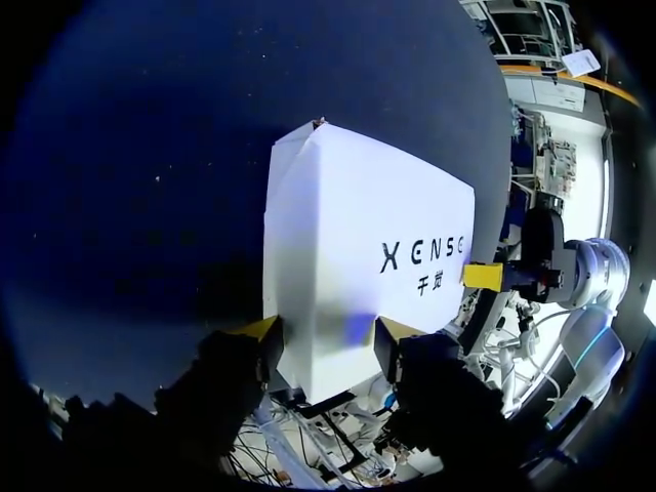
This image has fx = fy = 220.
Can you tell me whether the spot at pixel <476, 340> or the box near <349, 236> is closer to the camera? the box near <349, 236>
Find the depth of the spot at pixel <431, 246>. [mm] around 151 millimetres
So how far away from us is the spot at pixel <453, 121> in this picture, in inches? around 8.0 inches
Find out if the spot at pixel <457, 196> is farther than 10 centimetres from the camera yes
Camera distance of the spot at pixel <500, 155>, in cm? around 36.1 centimetres
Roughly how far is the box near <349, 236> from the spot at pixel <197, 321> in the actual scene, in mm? around 102 millimetres
